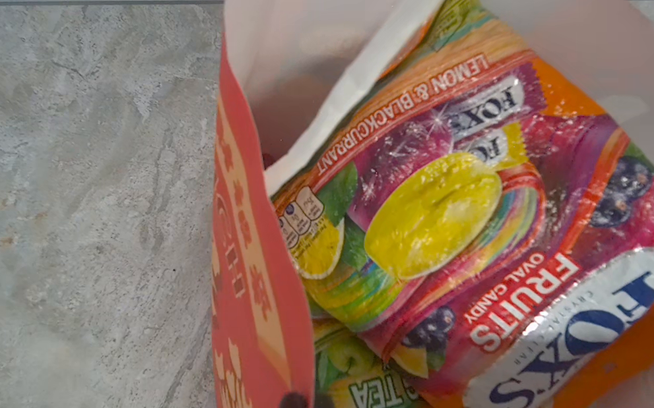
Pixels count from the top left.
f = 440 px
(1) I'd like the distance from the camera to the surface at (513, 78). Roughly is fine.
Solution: Estimated at 0.15 metres.
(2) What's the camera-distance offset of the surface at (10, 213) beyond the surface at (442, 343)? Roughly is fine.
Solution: 0.17 metres, approximately.
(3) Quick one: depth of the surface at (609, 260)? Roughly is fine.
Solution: Close to 0.15 metres.
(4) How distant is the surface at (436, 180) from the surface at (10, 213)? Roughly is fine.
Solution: I'd say 0.32 metres.
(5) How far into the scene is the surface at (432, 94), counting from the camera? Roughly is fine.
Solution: I'd say 0.15 metres.
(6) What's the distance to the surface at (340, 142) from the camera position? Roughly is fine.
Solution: 0.16 metres or so.
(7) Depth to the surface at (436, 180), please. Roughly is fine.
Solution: It's roughly 0.15 metres from the lens.
